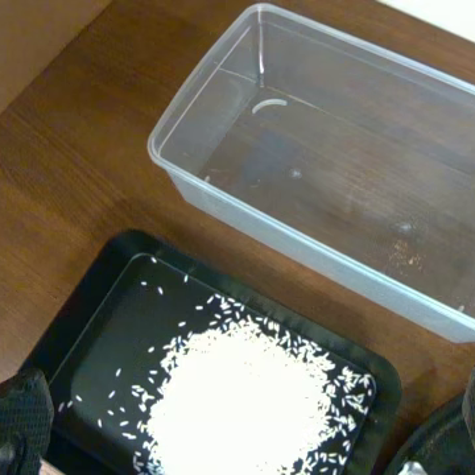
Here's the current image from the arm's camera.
[request] left or right for the black tray at <118, 316>
[reply] Left.
[request] Along the approach axis only, how far from the fingertips to the black tray at <118, 316> (inches)?
[reply] 9.7 in.
